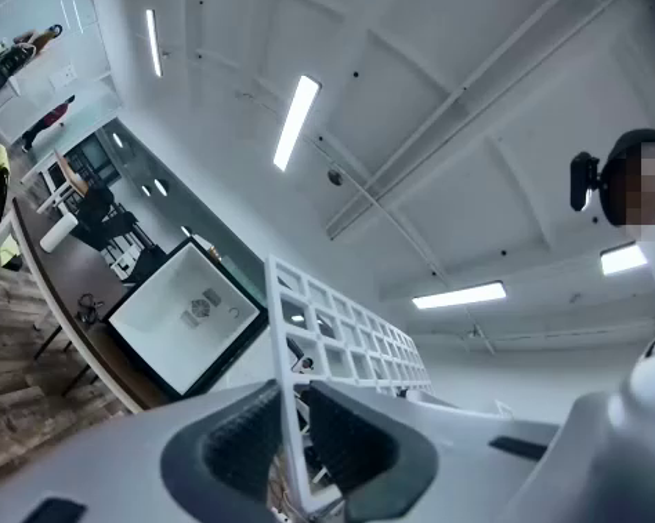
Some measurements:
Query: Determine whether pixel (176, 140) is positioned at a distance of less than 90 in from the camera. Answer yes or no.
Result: No
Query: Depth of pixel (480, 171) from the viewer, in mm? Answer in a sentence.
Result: Pixel (480, 171) appears at a camera distance of 1834 mm.
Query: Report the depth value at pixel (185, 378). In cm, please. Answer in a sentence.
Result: Pixel (185, 378) lies at roughly 62.3 cm from the camera.
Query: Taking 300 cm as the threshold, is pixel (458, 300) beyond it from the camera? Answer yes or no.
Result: No
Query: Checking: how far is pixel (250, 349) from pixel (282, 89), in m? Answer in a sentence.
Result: In the real scene, pixel (250, 349) and pixel (282, 89) are separated by 3.343 m, point to point.
